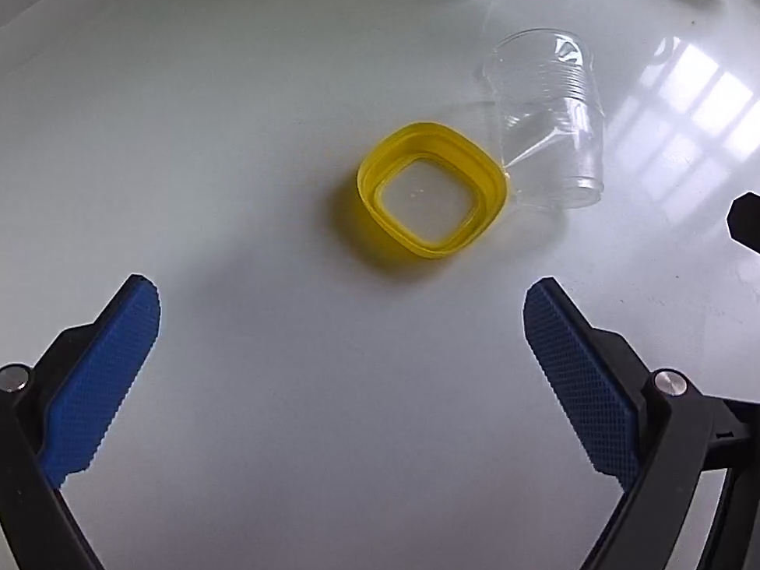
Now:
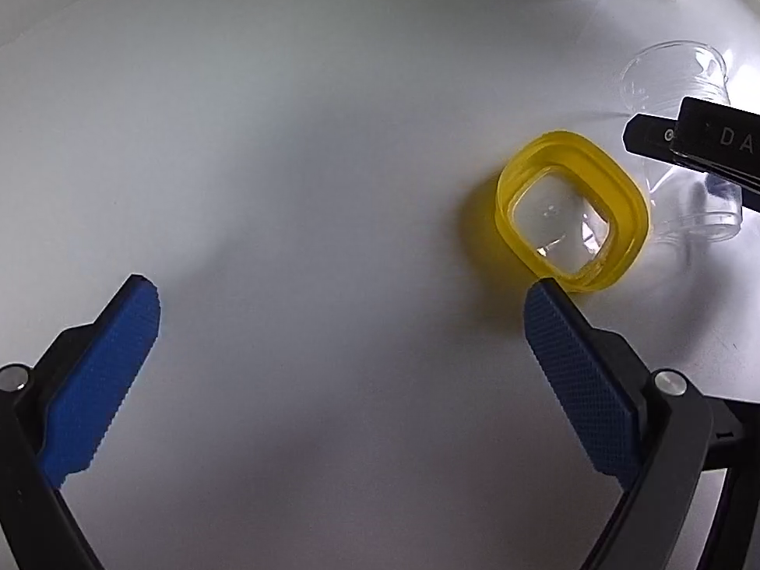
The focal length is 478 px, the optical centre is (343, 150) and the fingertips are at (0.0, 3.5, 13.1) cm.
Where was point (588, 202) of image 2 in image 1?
[455, 182]
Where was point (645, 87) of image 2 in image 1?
[499, 75]
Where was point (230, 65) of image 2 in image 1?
[157, 99]
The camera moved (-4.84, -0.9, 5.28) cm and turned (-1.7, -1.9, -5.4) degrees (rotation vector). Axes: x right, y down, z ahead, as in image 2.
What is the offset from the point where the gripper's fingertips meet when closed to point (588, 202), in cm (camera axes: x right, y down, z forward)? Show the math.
Match in image 1: (455, 182)
Lens distortion: too large to triangulate
Estimated depth ≈ 21.1 cm
Right of the camera ≈ 12.0 cm
Down from the camera ≈ 2.6 cm
Offset = (right, down, depth) - fingertips = (12.0, 2.6, 21.1) - (0.0, 3.5, 13.1) = (12.0, -0.9, 8.0) cm
Is that point where the fingertips would close? no
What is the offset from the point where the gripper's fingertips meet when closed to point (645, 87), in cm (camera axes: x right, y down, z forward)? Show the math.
Match in image 1: (499, 75)
Lens distortion: too large to triangulate
Estimated depth ≈ 26.1 cm
Right of the camera ≈ 19.5 cm
Down from the camera ≈ -4.0 cm
Offset = (right, down, depth) - fingertips = (19.5, -4.0, 26.1) - (0.0, 3.5, 13.1) = (19.5, -7.5, 13.0) cm
Is that point where the fingertips would close? no
